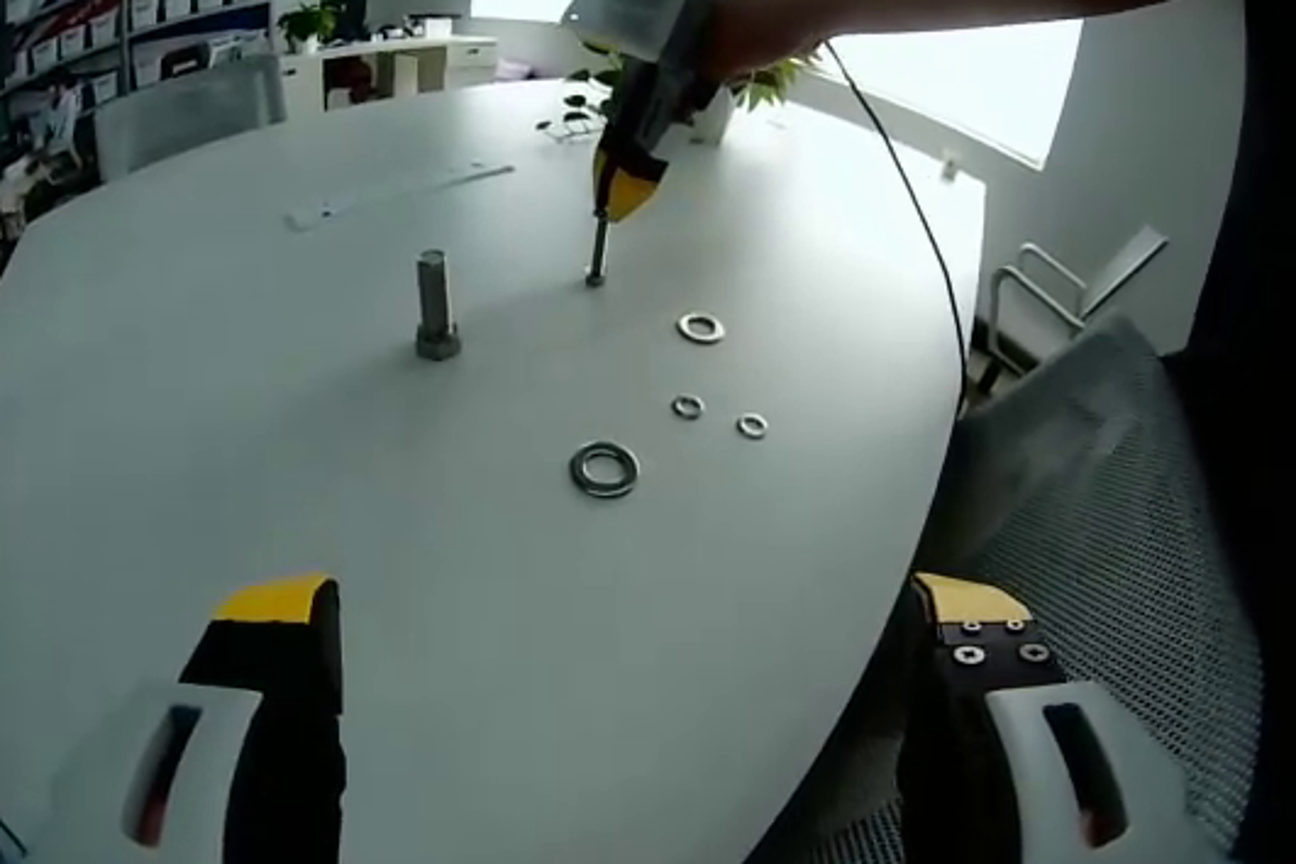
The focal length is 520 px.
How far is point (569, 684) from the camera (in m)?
0.176
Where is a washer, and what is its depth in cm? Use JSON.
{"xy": [604, 450], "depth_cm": 27.6}
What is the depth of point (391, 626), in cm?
18.2
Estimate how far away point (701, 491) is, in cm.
26.2
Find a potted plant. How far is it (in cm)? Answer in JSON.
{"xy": [311, 23], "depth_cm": 225.7}
